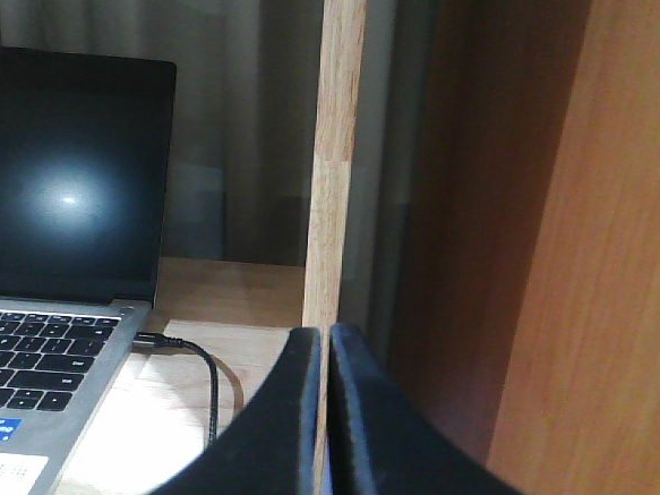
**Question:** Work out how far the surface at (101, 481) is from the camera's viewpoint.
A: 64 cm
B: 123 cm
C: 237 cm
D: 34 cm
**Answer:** D

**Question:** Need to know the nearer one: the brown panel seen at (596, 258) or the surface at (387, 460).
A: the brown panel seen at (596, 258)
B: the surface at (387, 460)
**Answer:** B

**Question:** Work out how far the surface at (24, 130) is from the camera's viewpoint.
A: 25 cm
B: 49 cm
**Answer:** B

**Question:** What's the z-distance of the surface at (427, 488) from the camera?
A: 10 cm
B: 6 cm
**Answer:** B

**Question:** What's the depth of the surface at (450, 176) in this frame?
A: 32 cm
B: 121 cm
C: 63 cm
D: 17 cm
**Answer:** C

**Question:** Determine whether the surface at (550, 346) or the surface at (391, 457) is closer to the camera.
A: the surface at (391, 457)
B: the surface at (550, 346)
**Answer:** A

